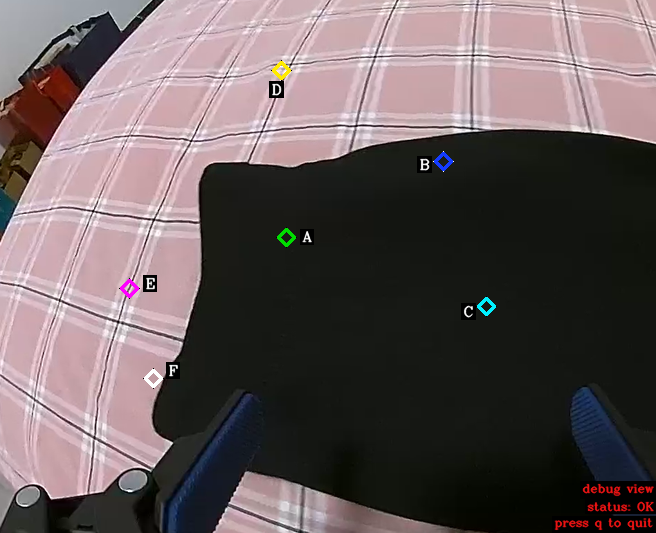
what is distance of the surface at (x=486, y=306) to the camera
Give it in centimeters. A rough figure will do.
Somewhere near 21 cm.

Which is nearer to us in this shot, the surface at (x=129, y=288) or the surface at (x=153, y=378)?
It looks like the surface at (x=153, y=378) is nearer.

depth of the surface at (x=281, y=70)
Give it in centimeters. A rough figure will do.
Depth: 38 cm.

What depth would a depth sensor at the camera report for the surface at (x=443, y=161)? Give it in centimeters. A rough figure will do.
Its depth is about 25 cm.

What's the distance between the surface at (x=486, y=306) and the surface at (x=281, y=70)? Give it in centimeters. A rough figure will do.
Close to 30 cm.

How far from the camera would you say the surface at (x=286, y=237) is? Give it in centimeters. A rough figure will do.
It's about 26 cm away.

